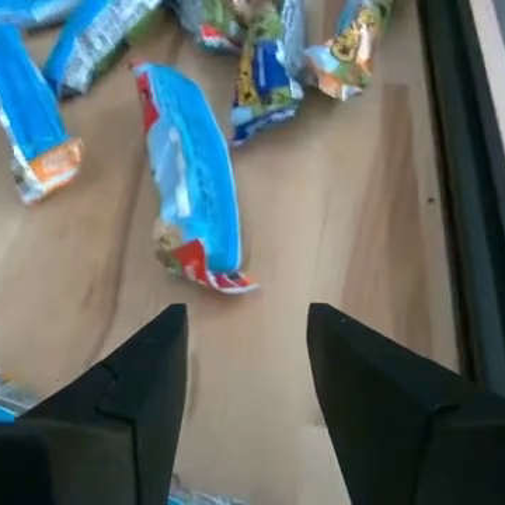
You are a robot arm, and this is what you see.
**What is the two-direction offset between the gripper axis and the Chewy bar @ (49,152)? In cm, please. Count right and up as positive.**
(-8.3, 2.5)

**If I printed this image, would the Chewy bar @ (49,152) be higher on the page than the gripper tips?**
yes

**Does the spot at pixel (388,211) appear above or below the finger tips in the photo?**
above

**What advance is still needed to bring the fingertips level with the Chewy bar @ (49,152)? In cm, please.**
11.0

